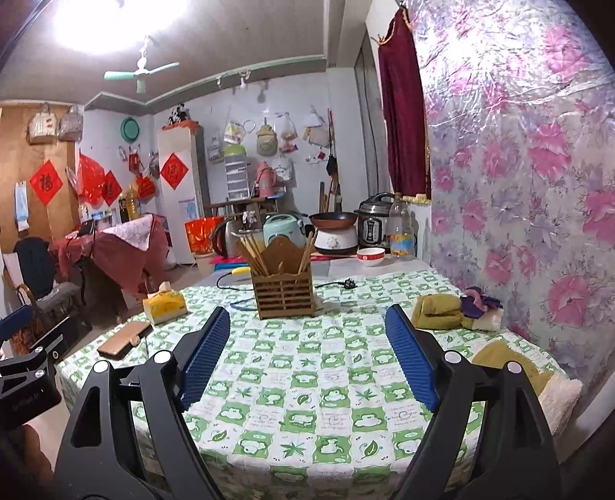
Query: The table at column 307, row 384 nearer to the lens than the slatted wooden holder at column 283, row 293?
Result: Yes
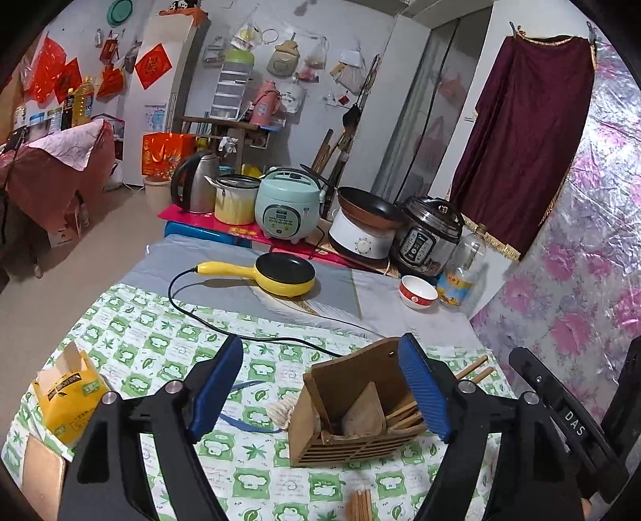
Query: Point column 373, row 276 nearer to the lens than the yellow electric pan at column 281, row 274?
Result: No
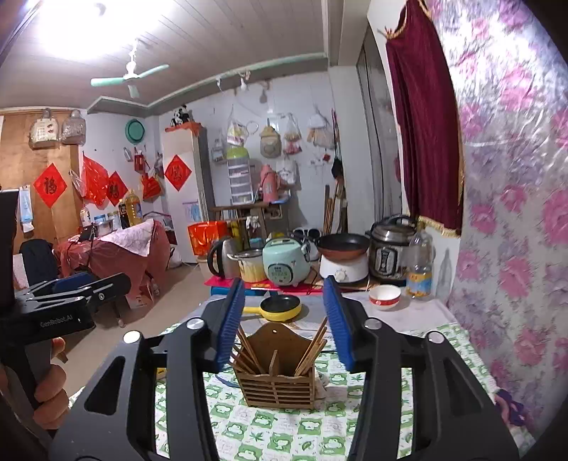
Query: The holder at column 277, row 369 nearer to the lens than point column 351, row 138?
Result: Yes
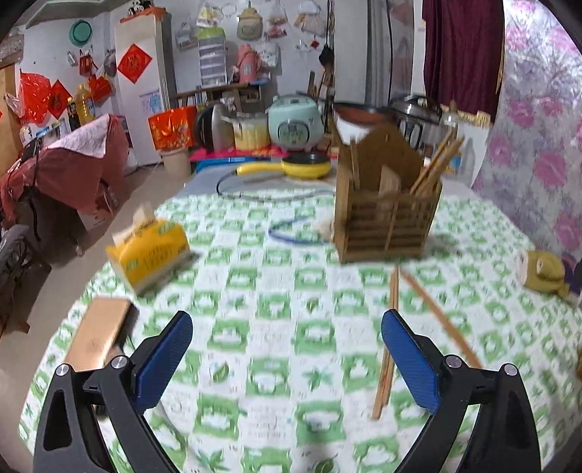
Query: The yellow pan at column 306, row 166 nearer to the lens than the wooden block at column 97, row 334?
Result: No
